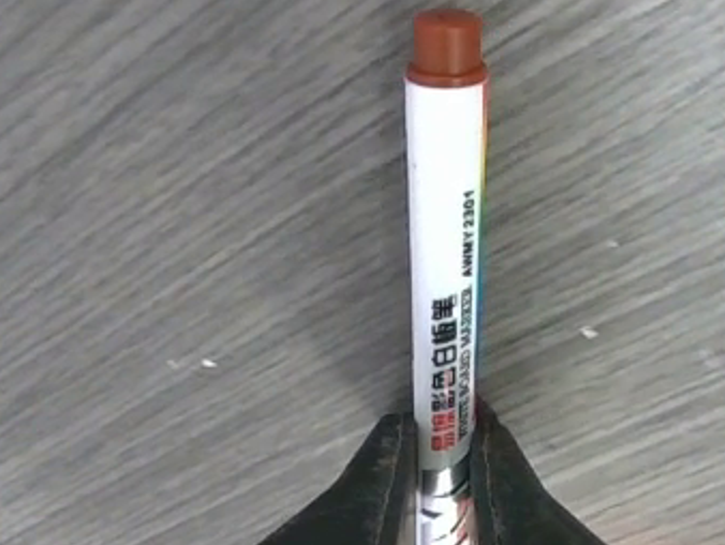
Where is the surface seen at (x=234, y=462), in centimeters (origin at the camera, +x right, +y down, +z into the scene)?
(-2.4, 3.6, 16.1)

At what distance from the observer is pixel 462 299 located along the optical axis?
4.75 inches

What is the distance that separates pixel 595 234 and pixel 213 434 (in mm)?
79

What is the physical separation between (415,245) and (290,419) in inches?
1.97

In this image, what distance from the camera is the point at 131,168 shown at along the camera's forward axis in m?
0.13

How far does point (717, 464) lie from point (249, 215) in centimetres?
9.1

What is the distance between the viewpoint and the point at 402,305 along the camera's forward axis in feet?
0.45

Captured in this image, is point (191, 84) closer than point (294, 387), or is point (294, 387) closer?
point (191, 84)

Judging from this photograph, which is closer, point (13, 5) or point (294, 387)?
point (13, 5)

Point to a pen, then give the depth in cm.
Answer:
(447,228), 11.5 cm

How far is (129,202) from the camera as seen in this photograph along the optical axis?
0.447 feet

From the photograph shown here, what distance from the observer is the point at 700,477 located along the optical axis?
144 mm

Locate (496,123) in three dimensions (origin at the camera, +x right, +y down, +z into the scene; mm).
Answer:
(19, -21, 119)

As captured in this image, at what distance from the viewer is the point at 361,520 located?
0.09m

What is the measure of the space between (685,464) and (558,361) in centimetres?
3.2

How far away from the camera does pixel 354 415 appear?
15.0 cm

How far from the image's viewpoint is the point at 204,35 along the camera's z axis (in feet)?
0.40
